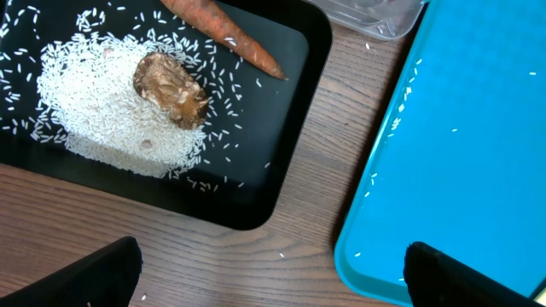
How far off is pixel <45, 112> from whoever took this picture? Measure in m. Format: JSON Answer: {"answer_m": 0.241}
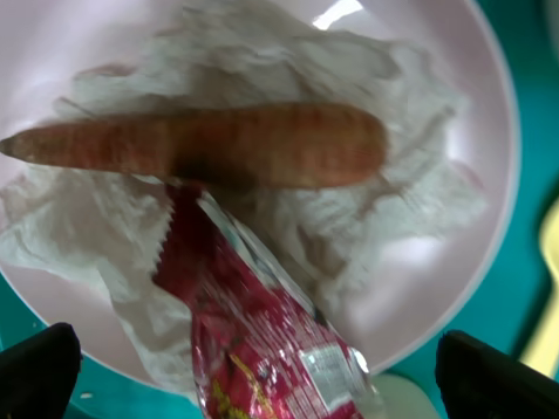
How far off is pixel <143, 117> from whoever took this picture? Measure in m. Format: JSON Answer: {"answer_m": 0.122}
